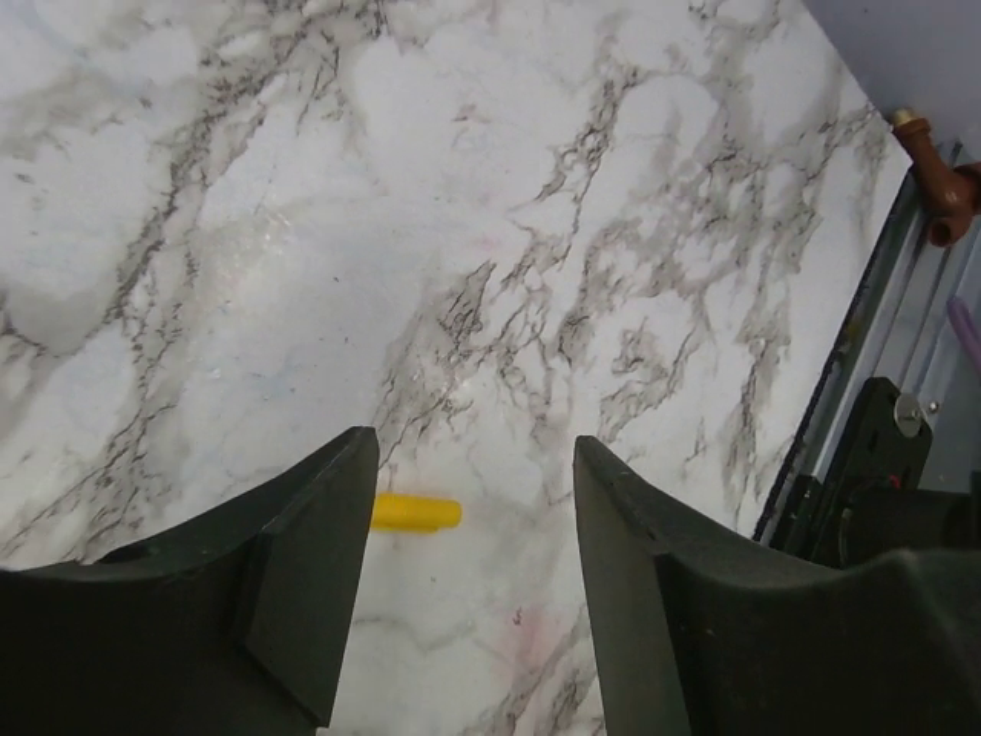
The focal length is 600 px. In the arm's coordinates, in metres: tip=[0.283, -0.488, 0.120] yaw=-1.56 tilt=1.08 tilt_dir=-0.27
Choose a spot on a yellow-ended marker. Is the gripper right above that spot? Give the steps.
Yellow-ended marker: pixel (400, 512)
Going straight down, the gripper lands at: (364, 454)
Error right in the picture ≈ 0.012 m
Error up in the picture ≈ -0.022 m
Picture right, in the arm's axes = (cos(yaw), sin(yaw)) = (cos(-1.56), sin(-1.56)) = (0.011, -1.000)
Picture up, in the arm's axes = (-sin(yaw), cos(yaw)) = (1.000, 0.011)
Move = error right · picture right + error up · picture up = 0.012 · (0.011, -1.000) + (-0.022) · (1.000, 0.011) = (-0.022, -0.012) m
New position = tip + move = (0.283, -0.488) + (-0.022, -0.012) = (0.261, -0.500) m
Distance to move = √((-0.022)² + (-0.012)²) = 0.025 m
Lined up (within 0.02 m)? 0.025 ≥ 0.02, so no
